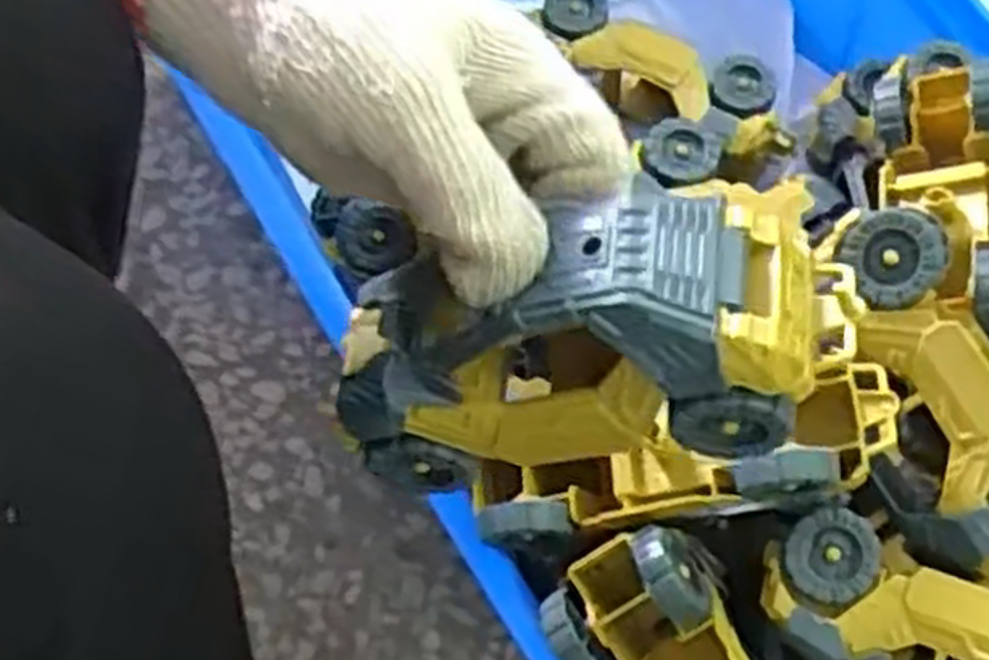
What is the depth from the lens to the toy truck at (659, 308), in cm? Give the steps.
Opposite edges: (345, 369), (845, 314)
Actual size parallel to the image plane ≈ 15.4 cm
Apparent size = √((845 − 345)² + (369 − 314)²) = 503 px
Focal length ≈ 1150 px
Distance from the camera = focal length × actual size / apparent size = 1150 × 15.4 / 503 = 35.2 cm
